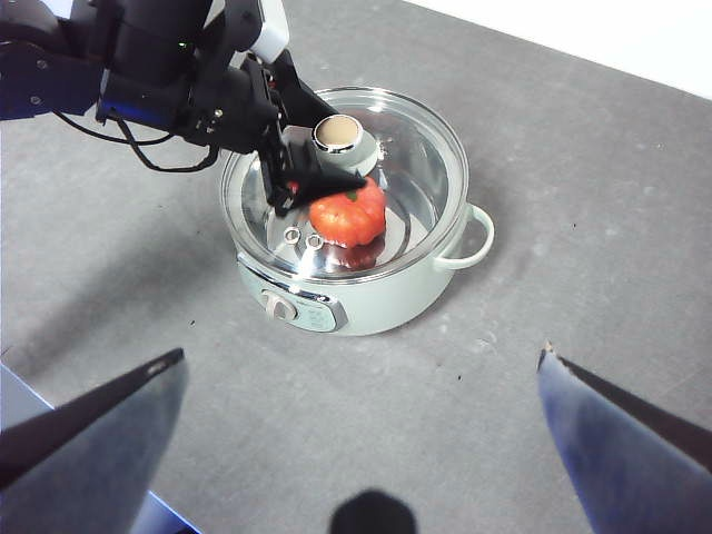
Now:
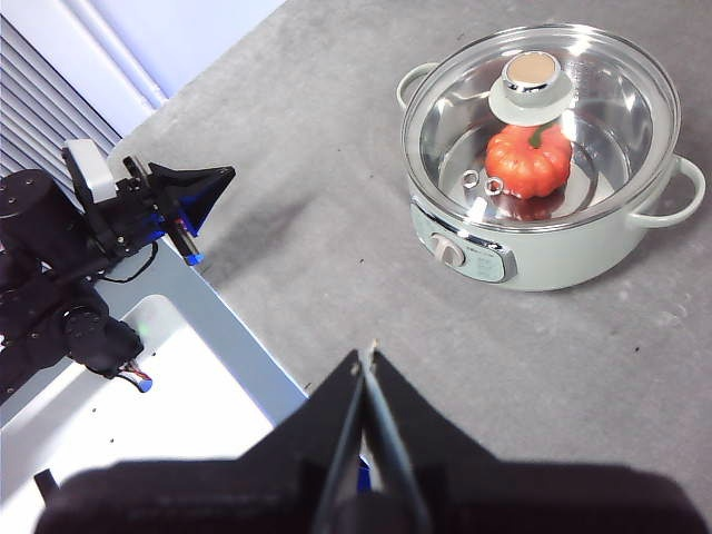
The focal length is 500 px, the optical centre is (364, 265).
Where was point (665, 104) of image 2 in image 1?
[455, 157]
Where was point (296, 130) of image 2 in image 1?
[109, 186]
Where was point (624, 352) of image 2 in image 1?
[449, 381]
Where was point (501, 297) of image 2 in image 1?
[337, 344]
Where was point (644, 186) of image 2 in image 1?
[447, 231]
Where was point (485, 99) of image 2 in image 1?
hidden
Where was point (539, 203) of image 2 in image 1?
[363, 250]
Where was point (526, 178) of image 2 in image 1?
[347, 229]
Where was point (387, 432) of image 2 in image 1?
on the gripper
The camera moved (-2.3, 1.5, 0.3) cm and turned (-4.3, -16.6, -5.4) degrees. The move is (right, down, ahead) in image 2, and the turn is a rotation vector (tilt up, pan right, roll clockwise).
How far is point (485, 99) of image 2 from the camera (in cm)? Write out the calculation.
Match in image 1: hidden, so can't triangulate
Depth ≈ 53.0 cm
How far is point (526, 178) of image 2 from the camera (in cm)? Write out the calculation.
Match in image 1: (347, 229)
Lens distortion: small
With the camera's turn undone = (347, 229) rotated by (4.3, 16.6, 5.4) degrees = (501, 194)
Parallax in x = 501 − 526 = -25 px
Pixels from centre = 501 − 364 = 137 px
Depth = (focal length × move right − pixels from centre × move ahead) ÷ parallax = (500 × (-2.3) − 137 × 0.3) ÷ (-25) = (-1150 − 41.1) ÷ (-25) = -1191.1 ÷ (-25) = 47.6 cm
